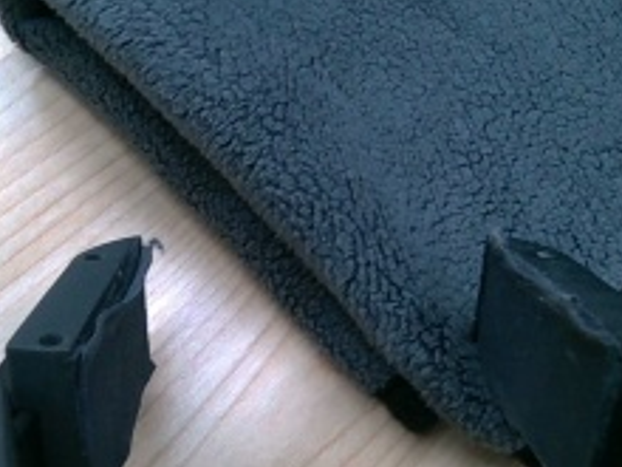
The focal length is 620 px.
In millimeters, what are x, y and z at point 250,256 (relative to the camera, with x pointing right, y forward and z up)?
(-13, 123, -5)

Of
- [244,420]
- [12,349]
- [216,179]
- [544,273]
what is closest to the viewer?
[12,349]

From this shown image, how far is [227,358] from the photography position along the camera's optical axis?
0.113 metres

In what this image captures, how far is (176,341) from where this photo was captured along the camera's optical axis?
0.113 meters

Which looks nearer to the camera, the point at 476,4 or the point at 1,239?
the point at 1,239

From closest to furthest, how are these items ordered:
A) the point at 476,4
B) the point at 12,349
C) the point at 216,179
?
the point at 12,349 → the point at 216,179 → the point at 476,4

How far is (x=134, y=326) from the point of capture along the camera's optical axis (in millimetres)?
83

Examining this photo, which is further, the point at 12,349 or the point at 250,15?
the point at 250,15

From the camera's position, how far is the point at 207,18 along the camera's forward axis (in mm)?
137

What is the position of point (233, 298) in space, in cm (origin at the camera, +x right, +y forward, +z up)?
(-1.5, 11.9, -1.3)

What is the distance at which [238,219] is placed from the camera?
0.126 meters

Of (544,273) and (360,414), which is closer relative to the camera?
(544,273)

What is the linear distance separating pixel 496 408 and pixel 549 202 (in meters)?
0.043

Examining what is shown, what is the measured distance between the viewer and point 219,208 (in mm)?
127

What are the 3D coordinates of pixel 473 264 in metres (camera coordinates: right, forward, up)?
(0.027, 0.105, -0.005)

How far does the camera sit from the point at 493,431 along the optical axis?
10.2 centimetres

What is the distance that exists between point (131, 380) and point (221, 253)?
47 mm

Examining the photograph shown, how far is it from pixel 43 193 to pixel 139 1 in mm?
47

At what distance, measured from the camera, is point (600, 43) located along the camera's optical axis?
0.525 feet

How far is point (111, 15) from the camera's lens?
5.05 inches

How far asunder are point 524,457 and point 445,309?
1.27 inches

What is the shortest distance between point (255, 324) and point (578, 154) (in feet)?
0.241
